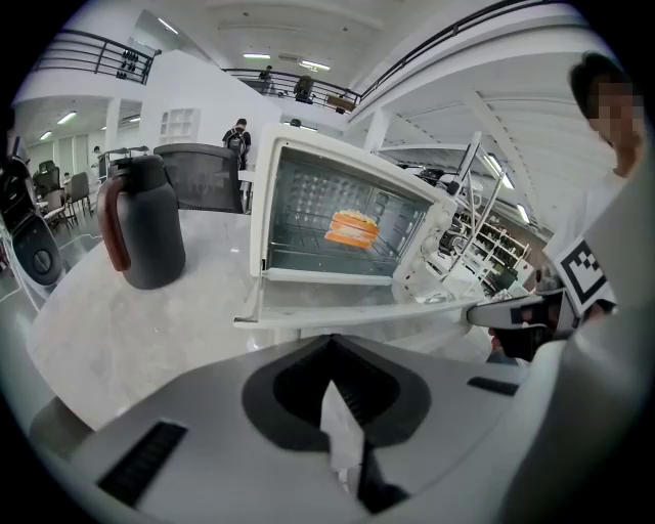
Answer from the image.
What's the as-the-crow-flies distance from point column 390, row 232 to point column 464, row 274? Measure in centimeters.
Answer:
Close to 207.2 centimeters.
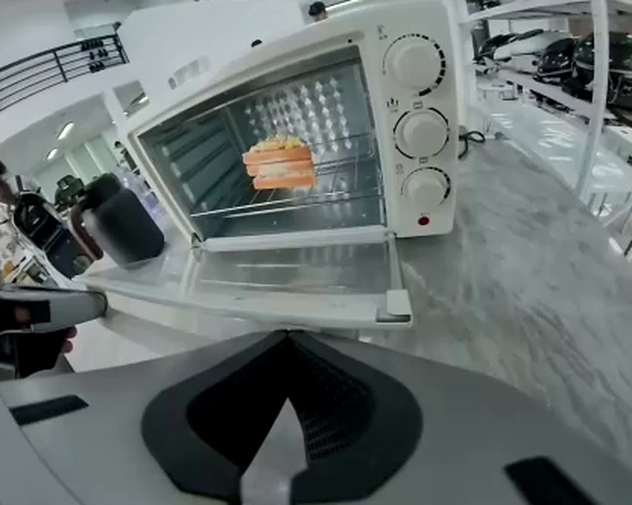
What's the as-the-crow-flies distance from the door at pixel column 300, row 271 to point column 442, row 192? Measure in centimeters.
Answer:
Close to 20.6 centimeters.
